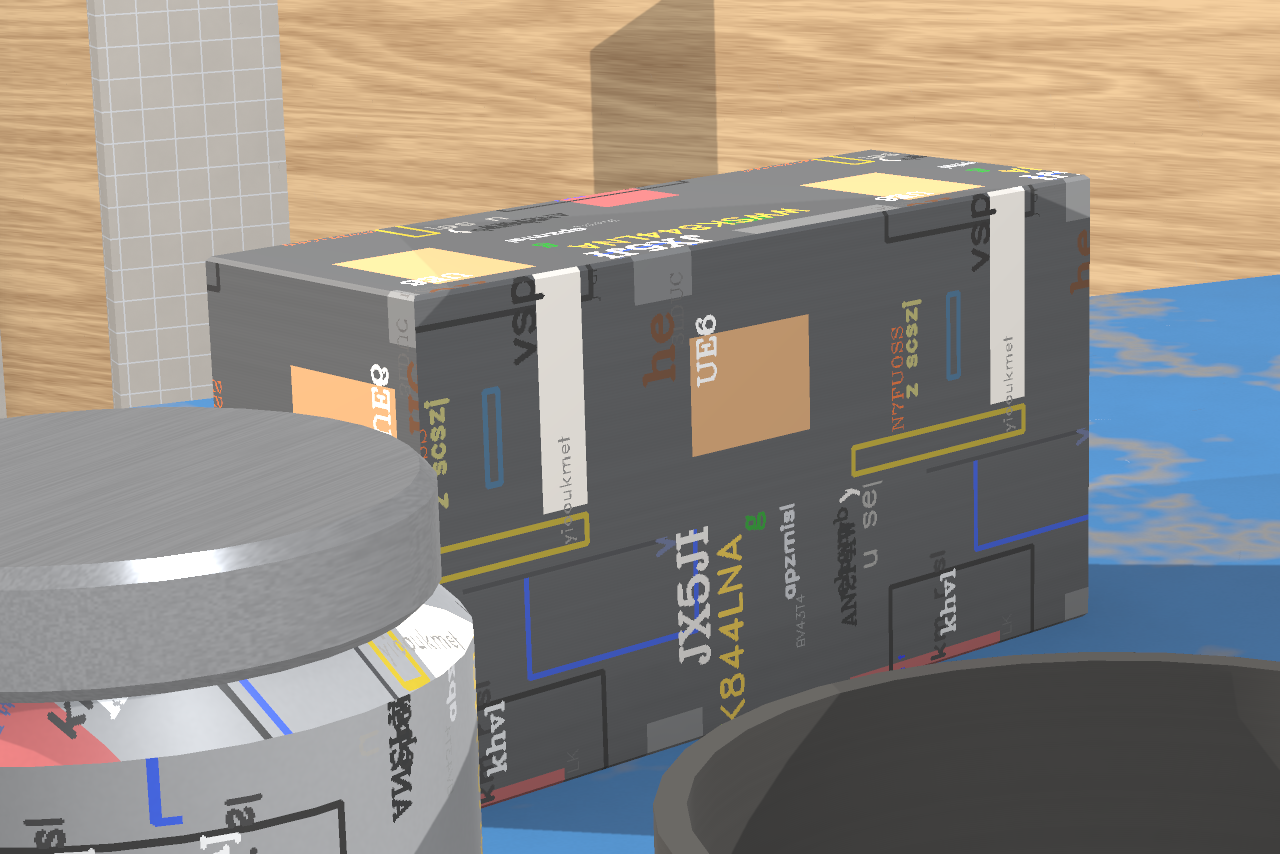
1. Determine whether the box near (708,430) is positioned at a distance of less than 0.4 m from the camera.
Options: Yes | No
No
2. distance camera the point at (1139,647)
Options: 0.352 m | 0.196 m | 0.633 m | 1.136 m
0.633 m
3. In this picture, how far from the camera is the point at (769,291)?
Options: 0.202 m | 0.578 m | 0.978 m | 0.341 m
0.578 m
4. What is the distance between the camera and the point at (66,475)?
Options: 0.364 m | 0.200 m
0.364 m
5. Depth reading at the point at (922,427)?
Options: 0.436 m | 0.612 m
0.612 m
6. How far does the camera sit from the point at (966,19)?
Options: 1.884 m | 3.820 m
3.820 m
